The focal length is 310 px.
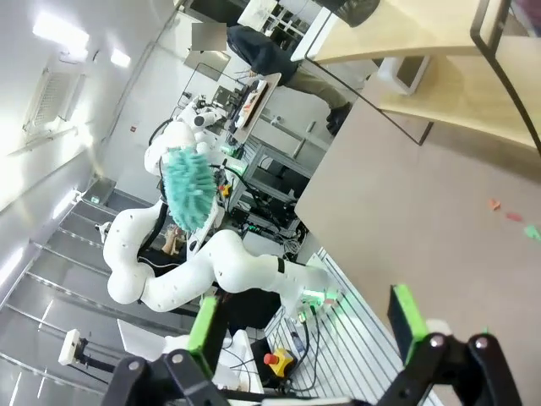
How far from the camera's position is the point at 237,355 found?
1.06m

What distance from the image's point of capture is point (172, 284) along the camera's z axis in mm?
837

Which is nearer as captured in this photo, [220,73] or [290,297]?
[290,297]

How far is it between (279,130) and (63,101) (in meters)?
2.20

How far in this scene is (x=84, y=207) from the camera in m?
4.27

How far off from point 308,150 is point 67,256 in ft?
10.47

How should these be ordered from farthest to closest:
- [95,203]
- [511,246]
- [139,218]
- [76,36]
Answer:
1. [95,203]
2. [76,36]
3. [139,218]
4. [511,246]

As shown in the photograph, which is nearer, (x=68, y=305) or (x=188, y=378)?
(x=188, y=378)

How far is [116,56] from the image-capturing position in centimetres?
339.7

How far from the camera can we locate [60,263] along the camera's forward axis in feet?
10.44

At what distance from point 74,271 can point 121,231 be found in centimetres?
316.3

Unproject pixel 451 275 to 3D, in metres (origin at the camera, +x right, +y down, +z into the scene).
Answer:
(0.336, 0.115, 0.471)

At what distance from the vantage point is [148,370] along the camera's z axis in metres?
0.09

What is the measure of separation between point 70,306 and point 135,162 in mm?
2987

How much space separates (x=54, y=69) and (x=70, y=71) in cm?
35.0

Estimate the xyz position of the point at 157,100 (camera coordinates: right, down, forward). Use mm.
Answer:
(-1855, -1930, 4919)

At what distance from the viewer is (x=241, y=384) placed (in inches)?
37.54

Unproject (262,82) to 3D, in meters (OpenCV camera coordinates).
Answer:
(-0.010, -0.922, 2.080)

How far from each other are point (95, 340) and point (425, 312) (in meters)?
3.26

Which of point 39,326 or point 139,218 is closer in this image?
point 139,218

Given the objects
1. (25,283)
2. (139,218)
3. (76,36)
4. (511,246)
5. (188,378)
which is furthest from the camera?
(25,283)

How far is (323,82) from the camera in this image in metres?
2.08

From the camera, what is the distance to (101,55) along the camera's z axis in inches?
114.83
